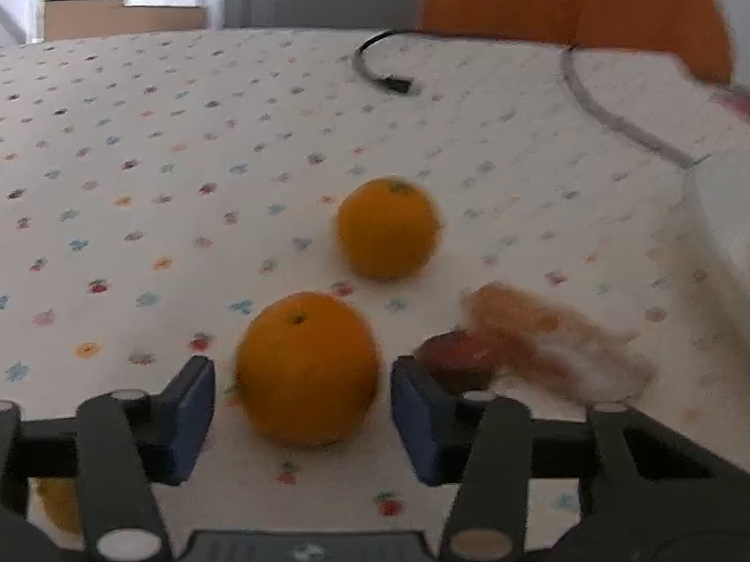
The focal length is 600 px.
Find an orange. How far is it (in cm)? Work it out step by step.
Pixel: (305, 356)
Edge pixels: (308, 292), (308, 446)
Apparent size = 446 - 292 = 154 px
Actual size ≈ 4.2 cm
Depth = focal length × actual size / apparent size = 600 × 4.2 / 154 = 16.4 cm
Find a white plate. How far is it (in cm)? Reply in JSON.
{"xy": [737, 195], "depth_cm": 25.7}
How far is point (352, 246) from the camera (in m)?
0.22
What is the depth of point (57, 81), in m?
0.35
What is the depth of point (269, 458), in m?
0.16
